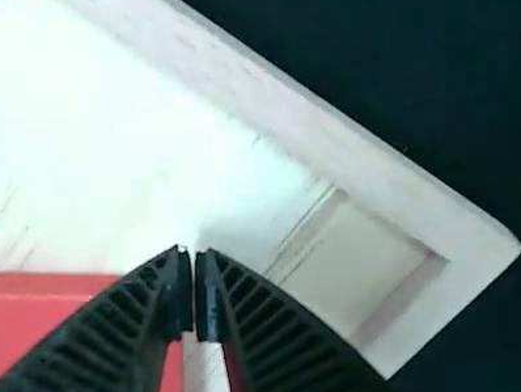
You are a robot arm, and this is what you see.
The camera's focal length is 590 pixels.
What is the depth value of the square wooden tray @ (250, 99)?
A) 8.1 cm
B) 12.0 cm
B
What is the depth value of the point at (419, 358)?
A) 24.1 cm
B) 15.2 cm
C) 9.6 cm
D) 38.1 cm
B
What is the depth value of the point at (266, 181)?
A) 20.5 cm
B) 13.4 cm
B
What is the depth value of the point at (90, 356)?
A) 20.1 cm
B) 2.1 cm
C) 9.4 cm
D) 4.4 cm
C
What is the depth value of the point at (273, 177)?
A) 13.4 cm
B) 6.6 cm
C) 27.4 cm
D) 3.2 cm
A
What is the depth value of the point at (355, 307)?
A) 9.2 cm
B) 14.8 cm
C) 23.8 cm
B
